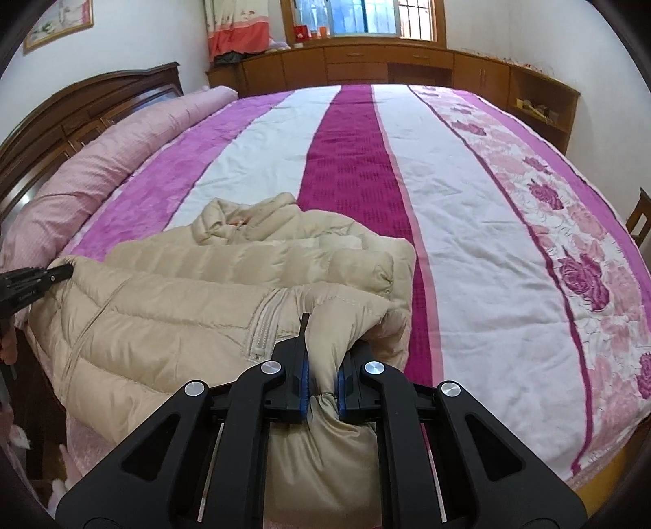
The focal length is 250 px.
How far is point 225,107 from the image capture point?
1.270 metres

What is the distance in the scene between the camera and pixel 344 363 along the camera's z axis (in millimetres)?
87

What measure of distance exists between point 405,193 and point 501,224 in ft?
0.556

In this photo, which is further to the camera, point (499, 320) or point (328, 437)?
point (499, 320)

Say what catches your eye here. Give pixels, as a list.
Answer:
- jacket (163, 309)

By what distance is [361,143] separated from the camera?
0.540 metres

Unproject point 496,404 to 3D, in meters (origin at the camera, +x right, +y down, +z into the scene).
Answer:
(0.162, 0.134, 0.157)

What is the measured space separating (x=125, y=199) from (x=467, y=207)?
2.958 ft

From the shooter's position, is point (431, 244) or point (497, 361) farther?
point (431, 244)

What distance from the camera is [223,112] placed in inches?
46.18

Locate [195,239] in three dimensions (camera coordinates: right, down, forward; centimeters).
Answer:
(-20.3, -3.2, 36.1)

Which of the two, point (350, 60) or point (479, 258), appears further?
point (350, 60)

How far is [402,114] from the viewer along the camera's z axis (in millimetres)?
691

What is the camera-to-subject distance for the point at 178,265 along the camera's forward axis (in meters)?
0.259

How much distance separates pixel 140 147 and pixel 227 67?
162.7cm

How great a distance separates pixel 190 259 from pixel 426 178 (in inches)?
15.96

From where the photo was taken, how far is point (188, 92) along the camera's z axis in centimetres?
154.0

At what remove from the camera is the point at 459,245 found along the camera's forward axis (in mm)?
295
